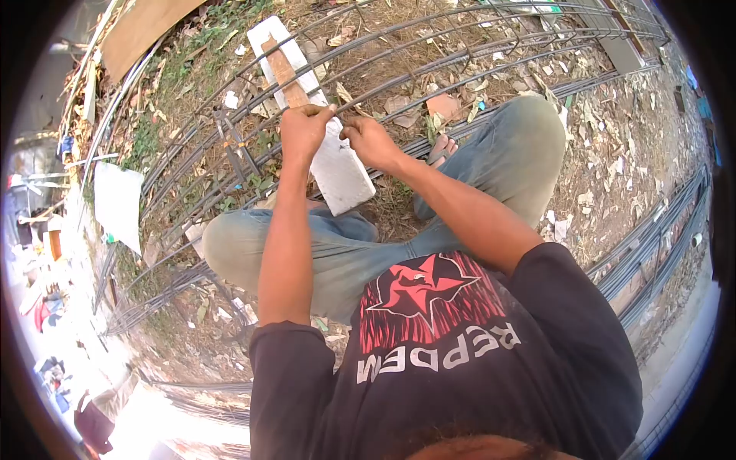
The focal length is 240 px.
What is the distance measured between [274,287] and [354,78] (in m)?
0.635

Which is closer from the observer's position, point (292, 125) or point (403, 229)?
point (292, 125)

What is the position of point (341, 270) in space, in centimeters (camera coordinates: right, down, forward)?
(-4.3, 7.4, 39.3)

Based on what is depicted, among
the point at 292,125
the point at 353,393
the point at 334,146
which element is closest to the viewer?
the point at 353,393

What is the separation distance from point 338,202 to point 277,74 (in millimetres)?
320

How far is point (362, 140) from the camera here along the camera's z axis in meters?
0.362

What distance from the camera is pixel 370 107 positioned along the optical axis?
64.7cm

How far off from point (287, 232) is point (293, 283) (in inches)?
2.80

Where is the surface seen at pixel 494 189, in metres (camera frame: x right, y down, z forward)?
(0.194, -0.056, 0.321)

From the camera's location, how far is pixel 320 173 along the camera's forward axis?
0.498 meters

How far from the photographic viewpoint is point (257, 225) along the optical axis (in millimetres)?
358

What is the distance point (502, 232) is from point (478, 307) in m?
0.106

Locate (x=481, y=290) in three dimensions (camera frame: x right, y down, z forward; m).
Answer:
(0.140, 0.078, 0.257)

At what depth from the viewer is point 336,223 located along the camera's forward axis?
561 millimetres

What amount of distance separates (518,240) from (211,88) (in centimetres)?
98.1

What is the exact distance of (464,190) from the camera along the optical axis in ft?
1.026

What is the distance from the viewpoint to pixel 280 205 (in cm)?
31.7

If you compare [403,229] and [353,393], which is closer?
[353,393]

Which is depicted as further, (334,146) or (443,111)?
(443,111)

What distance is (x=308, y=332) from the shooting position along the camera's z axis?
0.926 ft

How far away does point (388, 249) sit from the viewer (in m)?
0.423

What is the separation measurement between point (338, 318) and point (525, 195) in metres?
0.396

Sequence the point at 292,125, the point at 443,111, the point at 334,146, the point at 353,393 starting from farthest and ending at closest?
the point at 443,111 → the point at 334,146 → the point at 292,125 → the point at 353,393
